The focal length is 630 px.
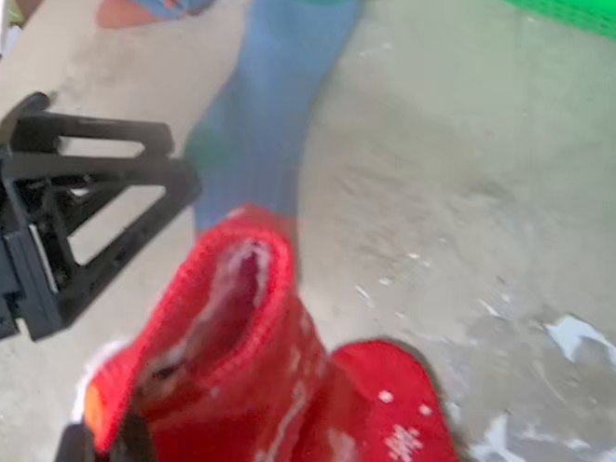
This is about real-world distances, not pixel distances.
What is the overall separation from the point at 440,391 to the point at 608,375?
67 mm

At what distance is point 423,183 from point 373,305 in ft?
0.230

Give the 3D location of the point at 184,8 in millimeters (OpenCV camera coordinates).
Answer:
(-97, -168, 497)

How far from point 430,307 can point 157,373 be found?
0.916 ft

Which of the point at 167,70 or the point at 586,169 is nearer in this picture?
the point at 586,169

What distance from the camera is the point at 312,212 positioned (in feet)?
1.354

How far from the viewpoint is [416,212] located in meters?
0.392

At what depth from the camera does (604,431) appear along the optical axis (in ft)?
1.104

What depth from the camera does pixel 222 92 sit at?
0.467 meters

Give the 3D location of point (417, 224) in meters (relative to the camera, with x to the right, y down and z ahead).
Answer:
(0.054, -0.007, 0.389)

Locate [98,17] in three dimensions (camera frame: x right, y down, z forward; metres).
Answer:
(-0.181, -0.175, 0.521)

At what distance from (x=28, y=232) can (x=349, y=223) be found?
0.718 feet

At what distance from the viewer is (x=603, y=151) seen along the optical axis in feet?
1.222

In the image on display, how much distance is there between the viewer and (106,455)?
0.088m

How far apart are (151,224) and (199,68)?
256mm

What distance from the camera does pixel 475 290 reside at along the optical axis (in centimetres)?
37.0

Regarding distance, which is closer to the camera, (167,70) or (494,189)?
(494,189)

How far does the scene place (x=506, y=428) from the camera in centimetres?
34.8

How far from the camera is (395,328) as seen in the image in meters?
0.376

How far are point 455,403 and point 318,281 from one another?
0.086 m
